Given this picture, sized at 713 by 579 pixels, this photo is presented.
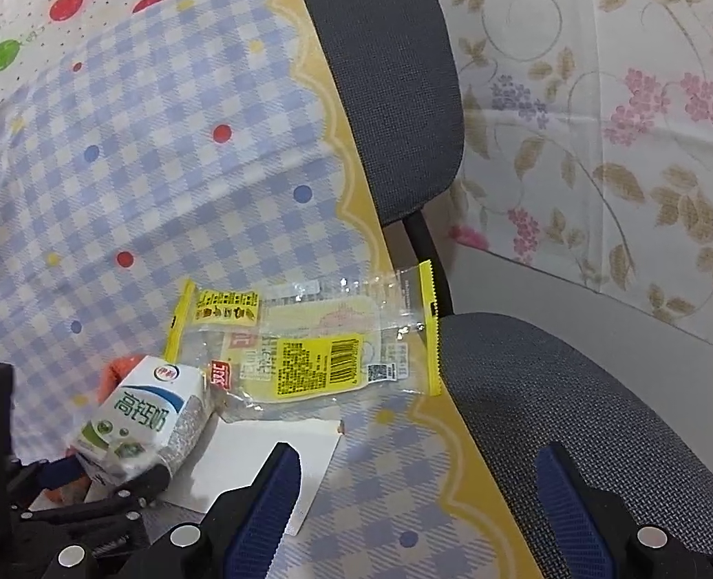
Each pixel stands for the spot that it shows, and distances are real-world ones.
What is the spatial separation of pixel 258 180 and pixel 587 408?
0.28 meters

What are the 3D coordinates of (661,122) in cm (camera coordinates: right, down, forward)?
(23.4, -14.4, 25.6)

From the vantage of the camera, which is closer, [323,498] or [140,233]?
[323,498]

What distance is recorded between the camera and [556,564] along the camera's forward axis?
0.14 metres

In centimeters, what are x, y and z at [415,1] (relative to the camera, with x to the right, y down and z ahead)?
(3.9, -24.7, 29.9)

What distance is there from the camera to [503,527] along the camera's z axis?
0.563 ft

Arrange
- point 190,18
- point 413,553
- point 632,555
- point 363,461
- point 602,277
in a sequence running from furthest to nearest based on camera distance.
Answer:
1. point 602,277
2. point 190,18
3. point 363,461
4. point 413,553
5. point 632,555

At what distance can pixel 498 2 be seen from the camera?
1.084ft

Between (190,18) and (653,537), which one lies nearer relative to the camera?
(653,537)

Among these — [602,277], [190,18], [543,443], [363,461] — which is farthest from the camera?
[602,277]

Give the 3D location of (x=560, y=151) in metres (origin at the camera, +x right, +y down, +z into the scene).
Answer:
(0.190, -0.139, 0.361)

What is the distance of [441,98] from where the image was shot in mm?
318

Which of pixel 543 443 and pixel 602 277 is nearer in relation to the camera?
pixel 543 443

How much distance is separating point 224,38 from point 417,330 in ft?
0.94

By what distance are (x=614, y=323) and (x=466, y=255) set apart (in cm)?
23.1

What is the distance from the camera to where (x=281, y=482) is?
100mm

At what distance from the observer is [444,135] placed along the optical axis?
0.33 m

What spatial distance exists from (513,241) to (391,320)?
0.795 ft

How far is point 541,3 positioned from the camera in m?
0.29

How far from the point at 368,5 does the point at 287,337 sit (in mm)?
281

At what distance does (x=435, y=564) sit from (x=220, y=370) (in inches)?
8.30

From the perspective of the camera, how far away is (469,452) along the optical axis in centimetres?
21.9

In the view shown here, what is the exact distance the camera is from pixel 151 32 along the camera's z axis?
0.29 m
